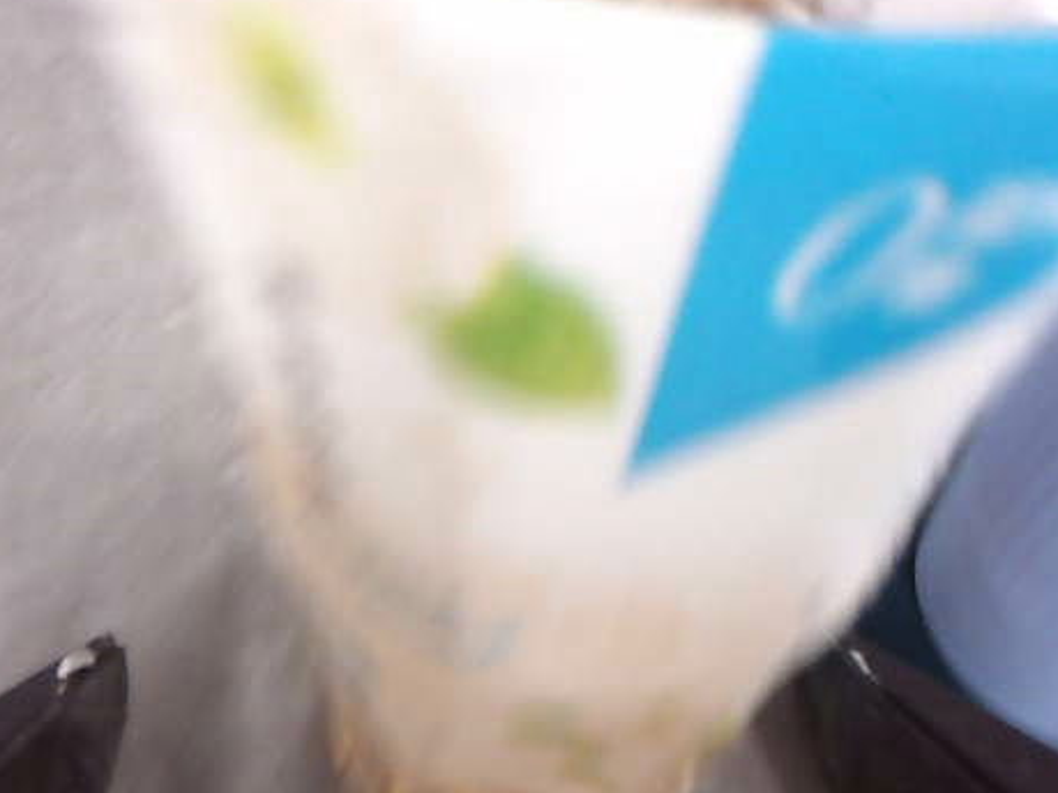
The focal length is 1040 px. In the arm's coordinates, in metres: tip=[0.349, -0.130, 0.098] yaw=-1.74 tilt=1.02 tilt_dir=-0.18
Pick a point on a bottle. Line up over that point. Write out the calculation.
Bottle: at (524, 434)
Spot straight below the gripper: (479, 660)
Gap right in the picture: about 0.002 m
Gap up in the picture: about -0.011 m, ignoring height (the point only appears above the landing spot because of the viewpoint)
Picture right, in the arm's axes = (cos(yaw), sin(yaw)) = (cos(-1.74), sin(-1.74)) = (-0.168, -0.986)
Picture up, in the arm's axes = (-sin(yaw), cos(yaw)) = (0.986, -0.168)
Move = gap right * picture right + gap up * picture up = 0.002 * (-0.168, -0.986) + (-0.011) * (0.986, -0.168) = (-0.011, 0.000) m
New position = tip + move = (0.349, -0.130) + (-0.011, 0.000) = (0.338, -0.130) m
Length of the move = sqrt((-0.011)^2 + 0.000^2) = 0.011 m
Lined up before the move (within 0.02 m)? 0.011 < 0.02, so yes
